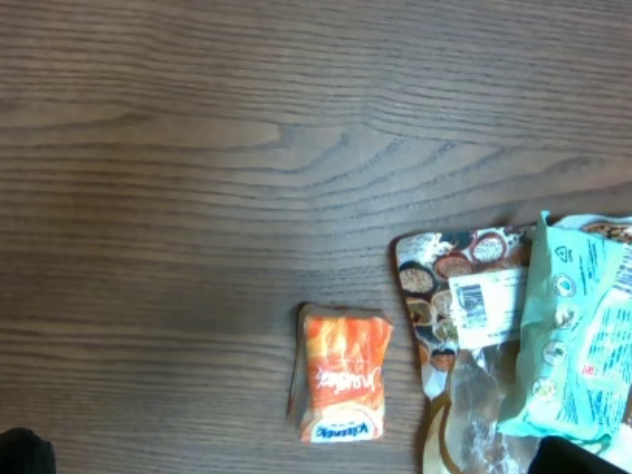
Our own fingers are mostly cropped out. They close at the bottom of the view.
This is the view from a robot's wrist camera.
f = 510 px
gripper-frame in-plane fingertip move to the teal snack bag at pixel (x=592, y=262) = 16.1 cm to the right, 3.5 cm down
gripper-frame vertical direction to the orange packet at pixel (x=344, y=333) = down
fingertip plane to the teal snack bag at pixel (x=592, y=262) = 17.0 cm
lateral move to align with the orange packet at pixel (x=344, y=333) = 3.2 cm to the right
